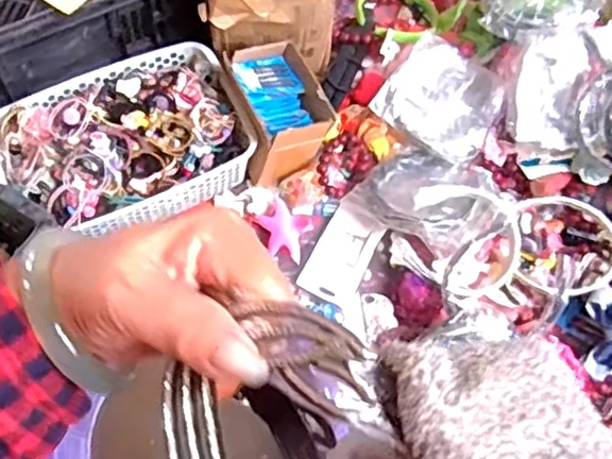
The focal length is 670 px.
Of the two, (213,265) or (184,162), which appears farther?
(184,162)

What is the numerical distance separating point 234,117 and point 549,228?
434 mm

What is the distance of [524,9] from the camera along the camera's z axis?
88.4cm

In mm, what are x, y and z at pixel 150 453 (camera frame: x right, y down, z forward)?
(-170, 243, 737)

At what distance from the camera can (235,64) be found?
830mm

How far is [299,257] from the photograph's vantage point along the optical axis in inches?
33.55

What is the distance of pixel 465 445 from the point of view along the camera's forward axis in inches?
8.67

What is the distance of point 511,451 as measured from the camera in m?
0.228

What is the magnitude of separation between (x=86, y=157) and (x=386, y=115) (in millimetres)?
383

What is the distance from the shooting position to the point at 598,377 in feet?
2.620

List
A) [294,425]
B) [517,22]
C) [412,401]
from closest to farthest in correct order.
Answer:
[412,401], [294,425], [517,22]

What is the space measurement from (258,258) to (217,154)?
0.575 meters

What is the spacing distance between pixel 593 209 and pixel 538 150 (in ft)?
0.330

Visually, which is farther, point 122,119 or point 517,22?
point 517,22

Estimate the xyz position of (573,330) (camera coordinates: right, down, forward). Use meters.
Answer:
(0.330, 0.125, 0.859)

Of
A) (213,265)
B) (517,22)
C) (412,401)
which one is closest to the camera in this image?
(412,401)

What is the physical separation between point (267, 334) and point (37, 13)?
66.1 centimetres

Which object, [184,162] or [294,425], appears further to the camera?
[184,162]

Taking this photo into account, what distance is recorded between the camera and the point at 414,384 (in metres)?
0.216

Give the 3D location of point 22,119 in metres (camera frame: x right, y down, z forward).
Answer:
(-0.341, -0.133, 0.792)

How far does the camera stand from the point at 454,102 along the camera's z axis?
2.979ft

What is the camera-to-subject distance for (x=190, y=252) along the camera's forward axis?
251 millimetres
